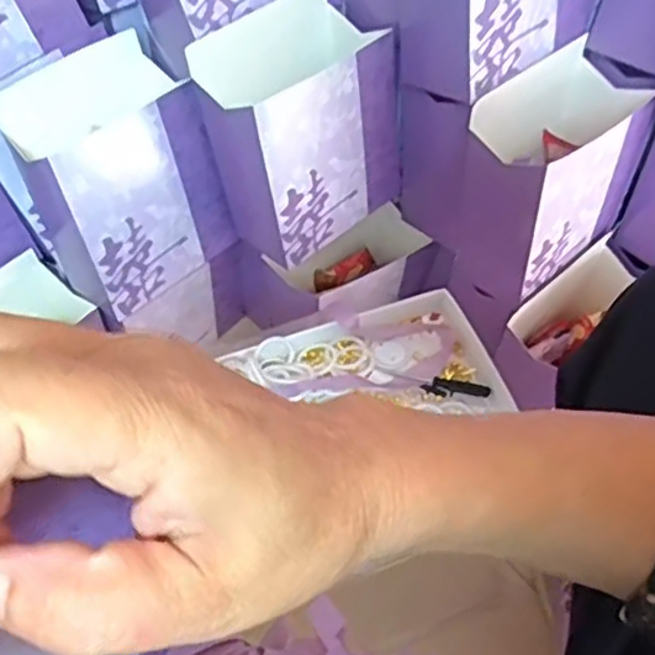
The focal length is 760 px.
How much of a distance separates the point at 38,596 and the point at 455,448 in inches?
4.84

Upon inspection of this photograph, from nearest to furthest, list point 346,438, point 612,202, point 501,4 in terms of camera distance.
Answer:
point 346,438, point 501,4, point 612,202

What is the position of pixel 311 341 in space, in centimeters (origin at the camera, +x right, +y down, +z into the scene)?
(-1.2, 1.1, 59.0)

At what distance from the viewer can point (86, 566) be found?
15.8 centimetres

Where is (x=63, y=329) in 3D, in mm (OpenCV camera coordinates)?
(-63, 1, 183)

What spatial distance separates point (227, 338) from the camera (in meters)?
0.780

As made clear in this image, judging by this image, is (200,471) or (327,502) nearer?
(200,471)

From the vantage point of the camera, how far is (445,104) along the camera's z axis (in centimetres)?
52.8

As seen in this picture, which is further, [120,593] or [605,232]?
[605,232]

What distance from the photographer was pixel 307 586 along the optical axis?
18.8cm

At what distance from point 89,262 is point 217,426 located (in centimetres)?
45.4

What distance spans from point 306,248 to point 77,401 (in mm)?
479

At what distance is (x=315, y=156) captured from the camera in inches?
22.00

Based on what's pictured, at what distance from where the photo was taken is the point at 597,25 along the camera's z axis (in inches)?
19.47

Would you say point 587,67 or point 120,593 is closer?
point 120,593

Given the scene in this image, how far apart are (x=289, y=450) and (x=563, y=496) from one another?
0.348 ft

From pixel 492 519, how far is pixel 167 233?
1.458ft

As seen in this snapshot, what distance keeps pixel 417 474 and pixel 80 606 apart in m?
0.097

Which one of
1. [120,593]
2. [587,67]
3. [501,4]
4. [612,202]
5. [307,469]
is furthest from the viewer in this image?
[612,202]

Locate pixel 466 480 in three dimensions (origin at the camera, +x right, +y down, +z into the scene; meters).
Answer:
(0.041, 0.045, 0.220)

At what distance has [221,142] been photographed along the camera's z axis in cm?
56.4

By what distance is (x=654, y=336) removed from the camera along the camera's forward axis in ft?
1.351

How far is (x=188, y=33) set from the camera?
520mm
